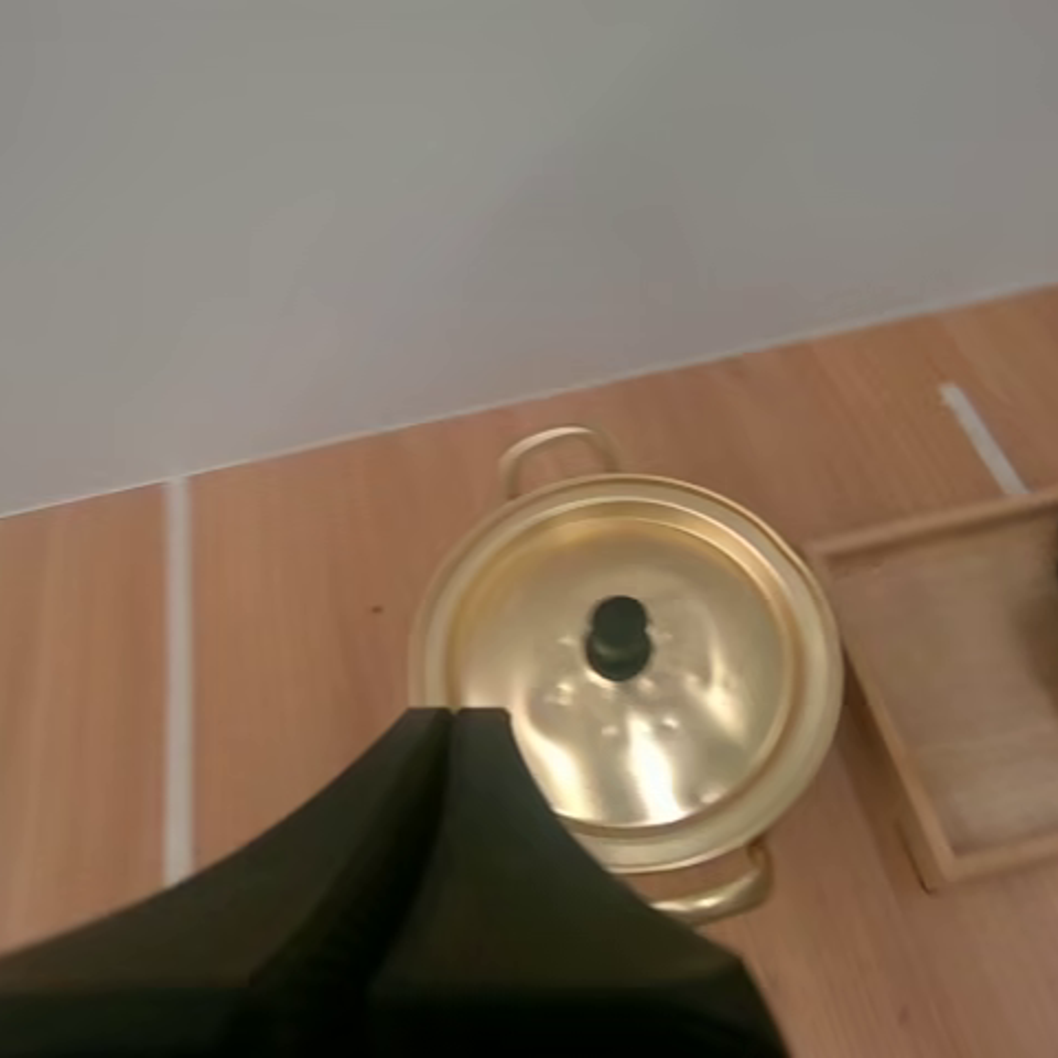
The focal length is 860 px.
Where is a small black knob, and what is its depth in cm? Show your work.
Position in the image: (616, 640)
Opposite edges: (619, 596), (619, 679)
Span in the image = 679 - 596 = 83 px
True span ~ 3.3 cm
Depth = focal length * true span / span in the image = 860 * 3.3 / 83 = 34.2 cm
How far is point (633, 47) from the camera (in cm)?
34.8
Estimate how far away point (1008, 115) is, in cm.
41.9
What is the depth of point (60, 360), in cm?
41.6
